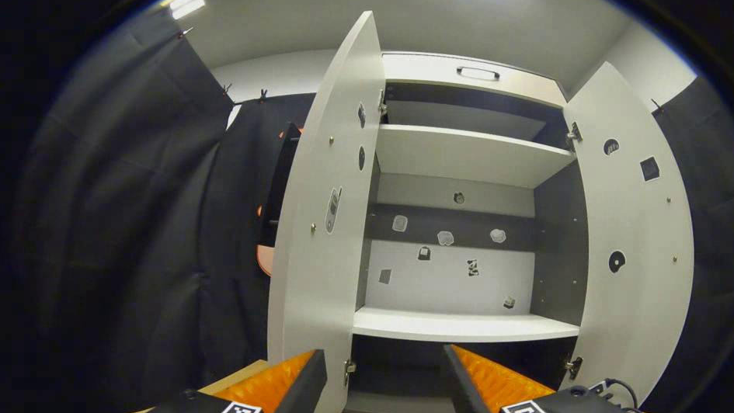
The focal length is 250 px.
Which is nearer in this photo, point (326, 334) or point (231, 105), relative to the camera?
point (326, 334)

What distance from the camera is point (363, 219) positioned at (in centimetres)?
42.8

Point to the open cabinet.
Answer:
(462,326)

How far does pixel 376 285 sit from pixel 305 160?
1.941 ft

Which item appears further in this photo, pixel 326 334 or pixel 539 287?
pixel 539 287

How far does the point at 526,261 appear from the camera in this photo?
0.63 metres

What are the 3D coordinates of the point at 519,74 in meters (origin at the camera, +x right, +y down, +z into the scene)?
(0.427, -0.464, 0.531)

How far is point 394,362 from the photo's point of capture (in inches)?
23.00

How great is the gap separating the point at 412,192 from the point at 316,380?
68.3 centimetres

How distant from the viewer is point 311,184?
0.20 meters

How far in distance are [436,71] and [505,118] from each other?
0.826 ft

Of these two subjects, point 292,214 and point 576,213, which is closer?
point 292,214

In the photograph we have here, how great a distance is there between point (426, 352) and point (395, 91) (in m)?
0.84

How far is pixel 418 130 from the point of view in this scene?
532 mm

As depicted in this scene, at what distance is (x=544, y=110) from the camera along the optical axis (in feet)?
1.66

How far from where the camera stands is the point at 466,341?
347 millimetres

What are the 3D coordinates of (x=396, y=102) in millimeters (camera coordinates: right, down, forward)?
(81, -350, 672)

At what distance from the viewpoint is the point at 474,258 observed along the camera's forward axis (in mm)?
665
